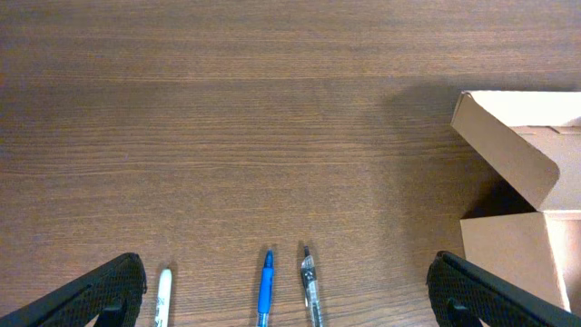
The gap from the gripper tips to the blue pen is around 21cm.
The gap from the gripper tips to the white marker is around 24cm.
